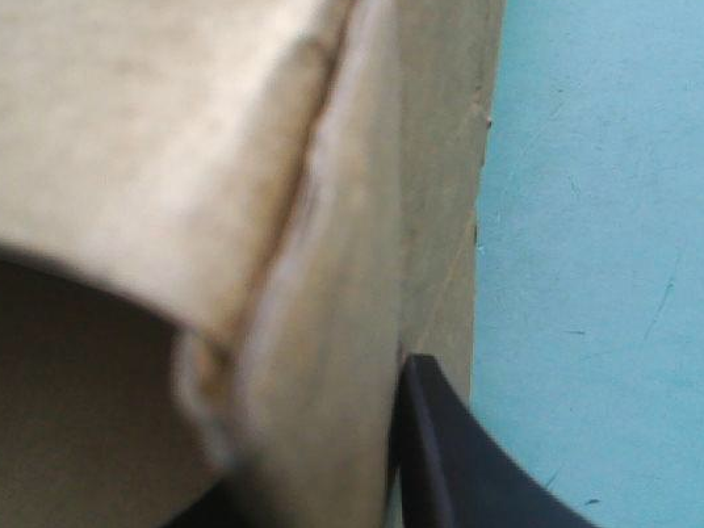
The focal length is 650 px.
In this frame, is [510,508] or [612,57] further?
[612,57]

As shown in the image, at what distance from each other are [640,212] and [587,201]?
0.065 ft

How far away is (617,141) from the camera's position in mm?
274

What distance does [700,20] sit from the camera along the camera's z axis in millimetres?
304

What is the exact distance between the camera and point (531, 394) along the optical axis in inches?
8.73

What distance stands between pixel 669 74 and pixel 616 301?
12.2 cm

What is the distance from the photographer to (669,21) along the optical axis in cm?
30.7

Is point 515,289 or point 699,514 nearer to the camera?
point 699,514

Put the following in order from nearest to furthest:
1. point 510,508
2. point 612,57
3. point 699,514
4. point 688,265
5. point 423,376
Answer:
point 510,508 < point 423,376 < point 699,514 < point 688,265 < point 612,57

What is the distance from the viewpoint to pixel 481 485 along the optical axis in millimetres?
78

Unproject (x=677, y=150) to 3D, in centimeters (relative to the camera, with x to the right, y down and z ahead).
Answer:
(13.4, -4.7, 26.6)

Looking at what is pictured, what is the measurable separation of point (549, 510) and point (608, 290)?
182mm

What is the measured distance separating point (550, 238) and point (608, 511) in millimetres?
100

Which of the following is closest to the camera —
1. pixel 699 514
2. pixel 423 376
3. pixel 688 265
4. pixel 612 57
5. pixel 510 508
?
pixel 510 508

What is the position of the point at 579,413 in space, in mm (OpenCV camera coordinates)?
(75, 49, 216)

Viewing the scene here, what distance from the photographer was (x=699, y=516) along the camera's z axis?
195 mm

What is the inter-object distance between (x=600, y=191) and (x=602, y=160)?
1.6 centimetres

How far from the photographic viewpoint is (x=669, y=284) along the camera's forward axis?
0.773ft

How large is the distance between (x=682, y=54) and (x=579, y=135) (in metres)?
0.068

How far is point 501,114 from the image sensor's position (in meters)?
0.293

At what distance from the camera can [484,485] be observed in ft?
0.256

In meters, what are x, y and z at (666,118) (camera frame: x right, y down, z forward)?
(0.135, -0.062, 0.276)

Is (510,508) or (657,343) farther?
(657,343)
